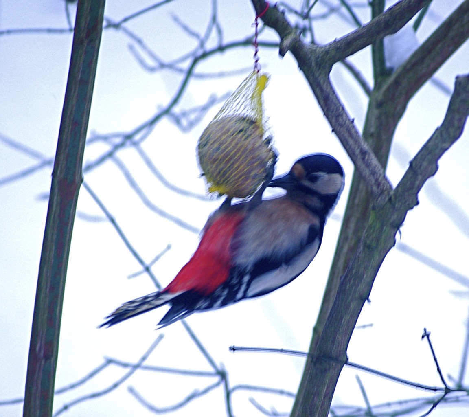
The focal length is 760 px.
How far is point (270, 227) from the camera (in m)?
0.690
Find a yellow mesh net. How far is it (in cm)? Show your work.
Pixel: (237, 142)
Edges: (227, 195), (253, 72)
Span in the image = √((253 - 227)² + (195 - 72)²) = 126 px
True span ≈ 10.5 cm
Depth = focal length · true span / span in the image = 760 · 10.5 / 126 = 63.3 cm
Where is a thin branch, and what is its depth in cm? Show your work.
Pixel: (346, 363)
Edges: (231, 346), (445, 389)
Span in the image = √((445 - 231)² + (389 - 346)²) = 218 px
True span ≈ 16.4 cm
Depth = focal length · true span / span in the image = 760 · 16.4 / 218 = 57.2 cm
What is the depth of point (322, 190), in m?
0.726
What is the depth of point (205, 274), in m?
0.666
